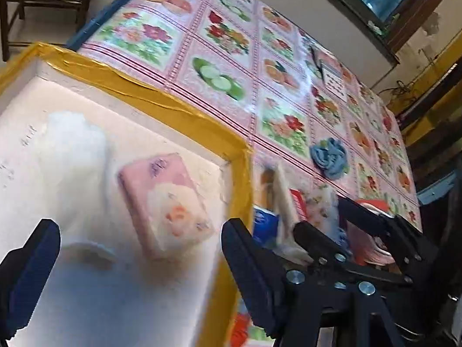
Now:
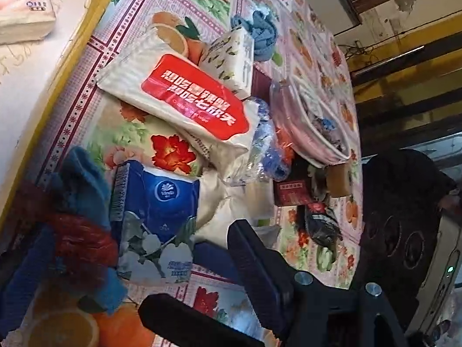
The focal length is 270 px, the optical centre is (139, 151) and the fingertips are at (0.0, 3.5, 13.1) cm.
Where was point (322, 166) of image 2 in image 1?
[385, 264]
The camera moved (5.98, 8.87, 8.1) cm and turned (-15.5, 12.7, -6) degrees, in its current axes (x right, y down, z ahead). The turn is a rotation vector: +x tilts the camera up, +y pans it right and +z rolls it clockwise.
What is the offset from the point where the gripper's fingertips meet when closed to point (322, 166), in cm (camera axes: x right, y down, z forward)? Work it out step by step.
Same point in image 1: (385, 264)
Lens distortion: too large to triangulate
Depth by eye ≈ 22.7 cm
Right of the camera ≈ 18.5 cm
Down from the camera ≈ 1.5 cm
Offset = (right, down, depth) − fingertips = (18.5, 1.5, 22.7) − (0.0, 3.5, 13.1) = (18.5, -2.0, 9.6) cm
Between the fingers? no
